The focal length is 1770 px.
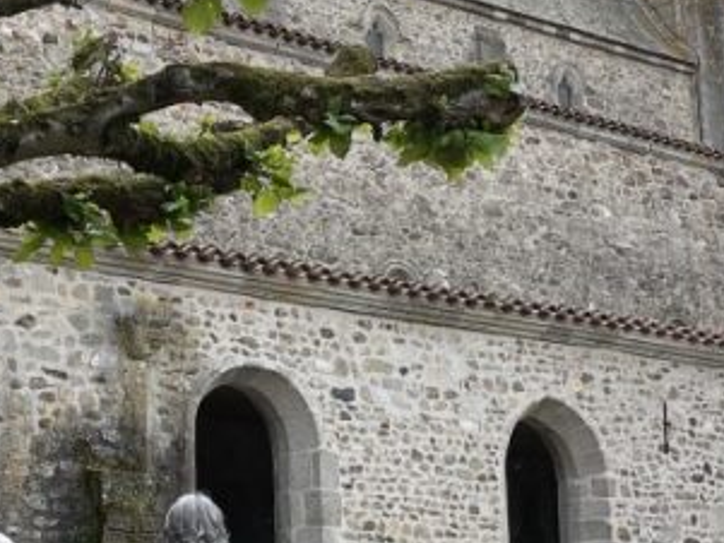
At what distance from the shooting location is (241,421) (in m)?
16.7

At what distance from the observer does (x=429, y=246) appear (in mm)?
18665

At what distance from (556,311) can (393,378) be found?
1.82 metres

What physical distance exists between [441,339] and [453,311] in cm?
26

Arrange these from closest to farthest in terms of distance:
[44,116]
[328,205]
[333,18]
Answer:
[44,116] → [328,205] → [333,18]

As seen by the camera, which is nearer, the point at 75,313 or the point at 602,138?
the point at 75,313

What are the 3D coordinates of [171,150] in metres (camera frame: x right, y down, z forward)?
(-0.62, -0.40, 5.76)

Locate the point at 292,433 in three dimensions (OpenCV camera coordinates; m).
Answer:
(-0.54, 1.26, 13.70)

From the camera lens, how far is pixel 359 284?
46.0ft

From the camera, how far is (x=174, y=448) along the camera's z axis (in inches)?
508

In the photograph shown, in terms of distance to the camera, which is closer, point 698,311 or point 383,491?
point 383,491

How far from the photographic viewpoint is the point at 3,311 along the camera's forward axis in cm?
1222

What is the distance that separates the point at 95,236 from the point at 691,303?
50.8 ft

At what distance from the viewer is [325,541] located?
43.7 feet

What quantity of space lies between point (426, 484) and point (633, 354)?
2.71 m

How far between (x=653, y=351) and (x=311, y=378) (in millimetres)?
3803

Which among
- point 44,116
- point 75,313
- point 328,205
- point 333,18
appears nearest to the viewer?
point 44,116

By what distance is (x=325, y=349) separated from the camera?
1386 centimetres

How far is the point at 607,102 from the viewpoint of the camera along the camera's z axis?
985 inches

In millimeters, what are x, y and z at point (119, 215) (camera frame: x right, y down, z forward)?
(-831, -196, 6027)

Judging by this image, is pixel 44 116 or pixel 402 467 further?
pixel 402 467

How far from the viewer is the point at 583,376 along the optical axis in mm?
15534

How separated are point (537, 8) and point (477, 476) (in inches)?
463
